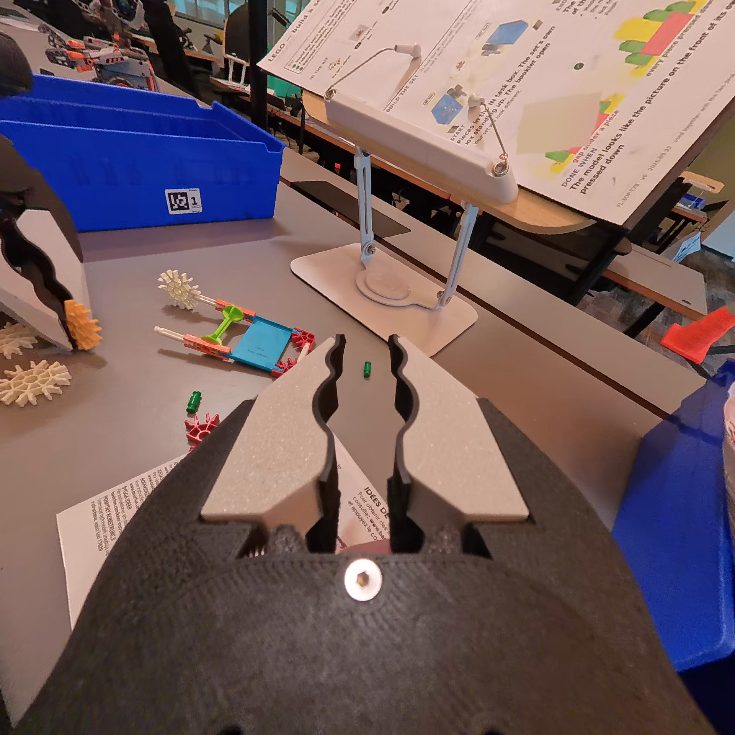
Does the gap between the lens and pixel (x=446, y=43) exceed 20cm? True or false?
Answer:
true
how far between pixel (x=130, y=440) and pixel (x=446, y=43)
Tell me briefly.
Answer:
Approximately 42.4cm.
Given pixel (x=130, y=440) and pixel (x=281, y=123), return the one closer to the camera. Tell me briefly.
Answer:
Going with pixel (x=130, y=440).
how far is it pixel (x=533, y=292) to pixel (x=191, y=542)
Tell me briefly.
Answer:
approx 58.8cm
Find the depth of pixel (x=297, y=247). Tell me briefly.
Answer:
44.4cm, roughly.
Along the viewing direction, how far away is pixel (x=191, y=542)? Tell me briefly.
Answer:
Close to 5.8cm.
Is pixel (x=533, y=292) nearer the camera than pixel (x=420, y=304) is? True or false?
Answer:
false
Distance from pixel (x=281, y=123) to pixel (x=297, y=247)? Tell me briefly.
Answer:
Estimated: 253.8cm.
